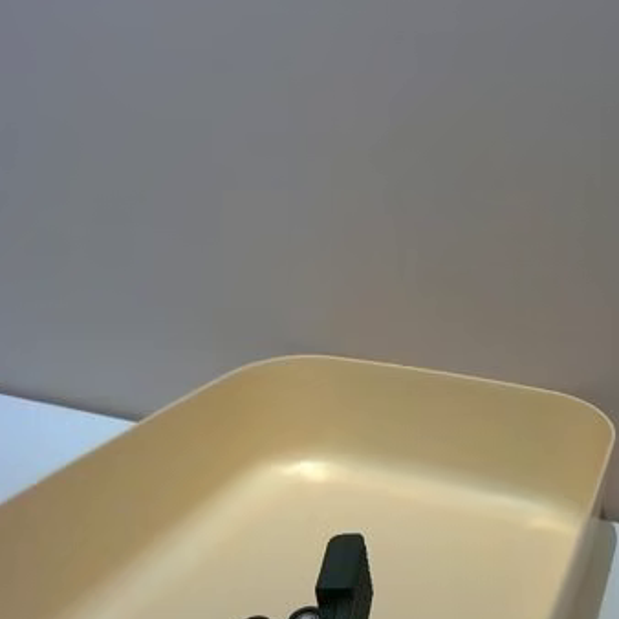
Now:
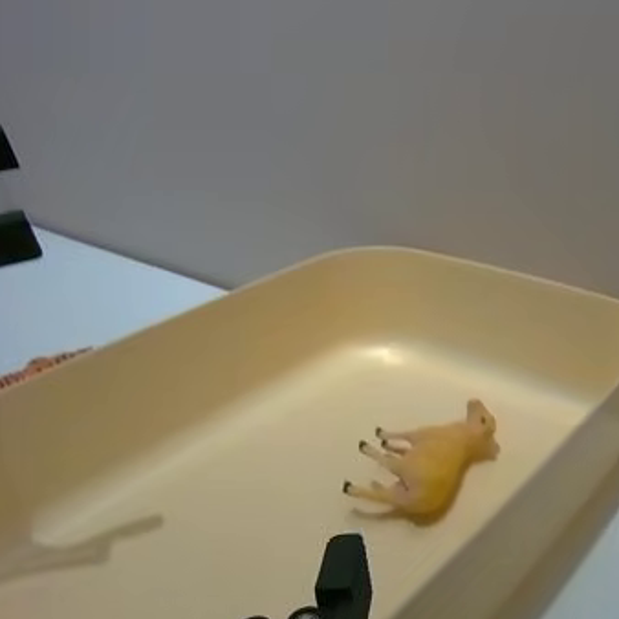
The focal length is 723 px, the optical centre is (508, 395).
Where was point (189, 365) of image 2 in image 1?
[101, 510]
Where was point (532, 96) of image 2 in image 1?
[462, 200]
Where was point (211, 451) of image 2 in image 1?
[133, 608]
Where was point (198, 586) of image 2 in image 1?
out of view
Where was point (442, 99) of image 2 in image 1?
[363, 205]
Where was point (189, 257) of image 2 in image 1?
[50, 382]
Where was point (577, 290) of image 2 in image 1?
[520, 387]
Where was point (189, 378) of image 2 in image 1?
[101, 525]
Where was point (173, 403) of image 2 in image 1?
[84, 558]
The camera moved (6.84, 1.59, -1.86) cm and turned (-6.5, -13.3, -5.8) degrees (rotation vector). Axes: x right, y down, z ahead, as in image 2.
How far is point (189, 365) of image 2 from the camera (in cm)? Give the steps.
Same point in image 1: (101, 510)
Lens distortion: small
Corrected for the turn = (101, 510) rotated by (6.5, 13.3, 5.8) degrees = (297, 391)
Shift in x = 297 - 189 = 108 px
Pixels from centre = 297 - 508 = -211 px
Depth = (focal length * move right - pixels from centre * move ahead) / shift = (723 * 6.84 - (-211) * (-1.86)) / 108 = (4945.32 - 392.46) / 108 = 4552.86 / 108 = 42.2 cm
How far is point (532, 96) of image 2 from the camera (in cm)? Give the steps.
Same point in image 1: (462, 200)
Lens distortion: small
Corrected for the turn = (462, 200) rotated by (6.5, 13.3, 5.8) degrees = (658, 110)
Shift in x = 658 - 532 = 126 px
Pixels from centre = 658 - 508 = 150 px
Depth = (focal length * move right - pixels from centre * move ahead) / shift = (723 * 6.84 - 150 * (-1.86)) / 126 = (4945.32 - (-279)) / 126 = 5224.32 / 126 = 41.5 cm
